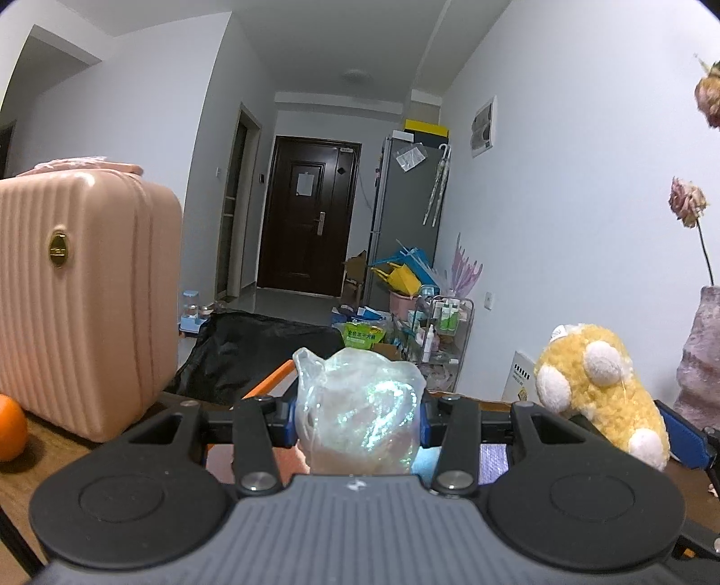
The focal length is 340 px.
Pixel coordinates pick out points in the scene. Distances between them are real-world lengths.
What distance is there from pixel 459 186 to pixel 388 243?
2.538ft

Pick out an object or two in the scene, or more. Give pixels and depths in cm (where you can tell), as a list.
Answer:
- shimmery bag [360,410]: 11.2 cm
- orange box [266,387]

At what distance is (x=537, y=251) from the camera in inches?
47.56

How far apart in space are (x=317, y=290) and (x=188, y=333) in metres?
2.437

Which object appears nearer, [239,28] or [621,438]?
[621,438]

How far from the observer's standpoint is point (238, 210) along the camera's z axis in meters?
3.632

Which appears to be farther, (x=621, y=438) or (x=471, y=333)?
(x=471, y=333)

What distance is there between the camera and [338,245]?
4538 millimetres

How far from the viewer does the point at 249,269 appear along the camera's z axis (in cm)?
427.3

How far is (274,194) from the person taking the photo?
435.1 centimetres

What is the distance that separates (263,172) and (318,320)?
2149 millimetres

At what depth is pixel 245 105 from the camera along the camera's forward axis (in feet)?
9.449

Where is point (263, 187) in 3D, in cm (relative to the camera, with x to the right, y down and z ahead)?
(-126.2, -150.5, 419.9)

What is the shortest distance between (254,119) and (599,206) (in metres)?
3.534

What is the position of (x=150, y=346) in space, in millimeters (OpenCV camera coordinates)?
(-190, 42, 264)

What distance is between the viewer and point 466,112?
219.4 centimetres

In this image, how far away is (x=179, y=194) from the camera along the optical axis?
218.4 centimetres

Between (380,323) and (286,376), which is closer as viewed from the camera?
(286,376)
